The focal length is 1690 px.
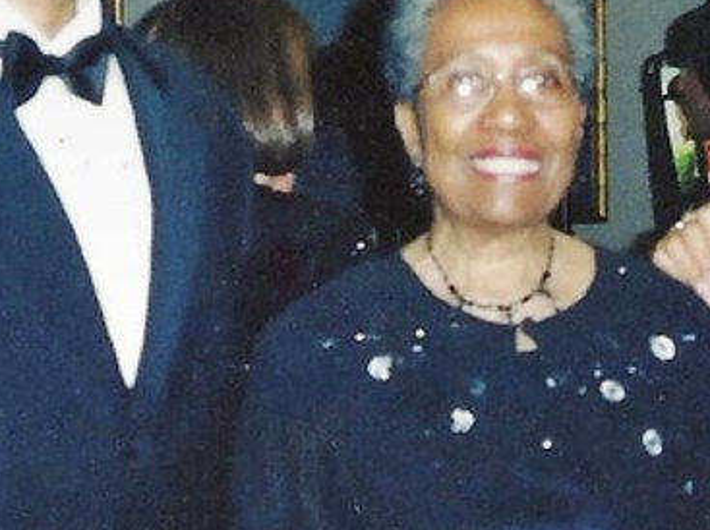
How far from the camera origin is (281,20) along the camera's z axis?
2.90 m

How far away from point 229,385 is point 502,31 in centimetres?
52

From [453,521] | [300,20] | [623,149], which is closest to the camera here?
[453,521]

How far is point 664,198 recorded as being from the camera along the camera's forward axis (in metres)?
6.04

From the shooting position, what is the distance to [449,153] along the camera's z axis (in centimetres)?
192

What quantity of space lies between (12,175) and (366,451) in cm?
47

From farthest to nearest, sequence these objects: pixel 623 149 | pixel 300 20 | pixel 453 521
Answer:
1. pixel 623 149
2. pixel 300 20
3. pixel 453 521

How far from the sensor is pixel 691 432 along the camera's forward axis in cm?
182

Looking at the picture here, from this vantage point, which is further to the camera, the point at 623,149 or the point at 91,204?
the point at 623,149

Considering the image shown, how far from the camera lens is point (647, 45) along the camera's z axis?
670 cm

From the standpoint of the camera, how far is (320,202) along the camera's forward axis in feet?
8.44

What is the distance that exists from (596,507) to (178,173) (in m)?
0.60

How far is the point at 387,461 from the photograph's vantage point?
1.80 metres

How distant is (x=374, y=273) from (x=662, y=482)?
0.40 meters

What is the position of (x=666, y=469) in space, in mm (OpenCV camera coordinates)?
(334, 219, 1804)

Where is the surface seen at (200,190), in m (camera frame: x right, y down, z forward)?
(-0.18, -0.09, 1.93)

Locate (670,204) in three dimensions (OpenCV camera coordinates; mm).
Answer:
(1099, -211, 5828)

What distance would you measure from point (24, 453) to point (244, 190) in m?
0.45

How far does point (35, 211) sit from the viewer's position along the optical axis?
1767mm

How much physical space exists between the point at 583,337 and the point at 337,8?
3969 millimetres

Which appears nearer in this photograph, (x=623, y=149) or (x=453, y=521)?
(x=453, y=521)

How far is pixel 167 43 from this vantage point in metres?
2.90

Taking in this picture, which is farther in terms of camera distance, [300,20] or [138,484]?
[300,20]
